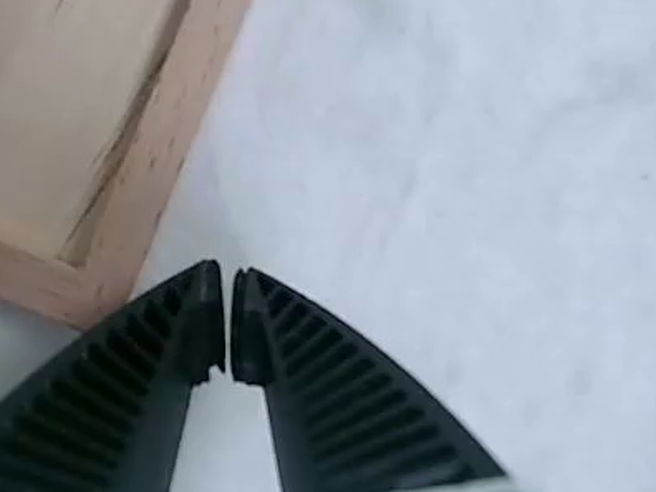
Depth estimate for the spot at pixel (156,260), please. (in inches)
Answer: 5.2 in
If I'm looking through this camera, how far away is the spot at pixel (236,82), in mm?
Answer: 134 mm
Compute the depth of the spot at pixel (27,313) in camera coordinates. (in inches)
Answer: 5.1 in
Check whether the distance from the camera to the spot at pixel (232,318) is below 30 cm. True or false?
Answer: true
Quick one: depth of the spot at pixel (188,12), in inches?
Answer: 5.2 in
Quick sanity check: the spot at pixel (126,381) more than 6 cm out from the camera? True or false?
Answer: true
